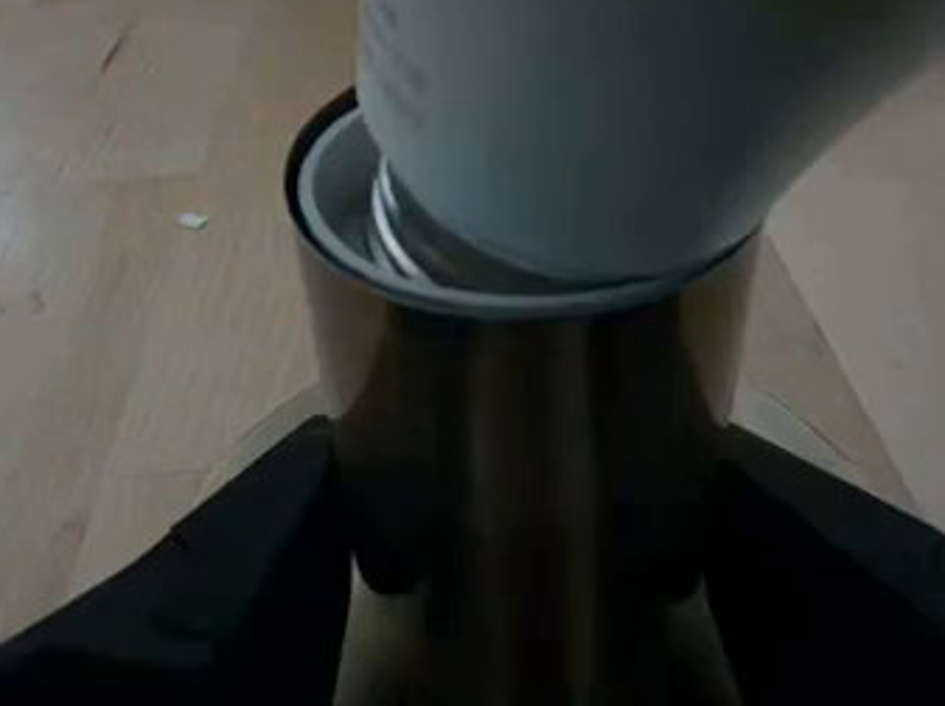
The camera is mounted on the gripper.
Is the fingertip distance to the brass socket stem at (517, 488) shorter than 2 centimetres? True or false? false
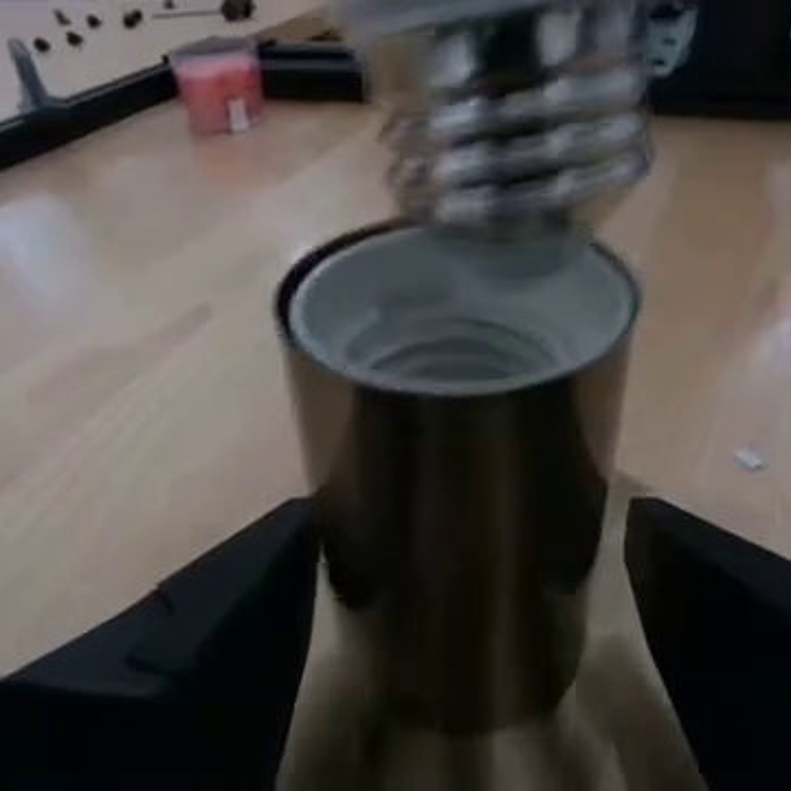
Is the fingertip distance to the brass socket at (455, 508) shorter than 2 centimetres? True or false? false
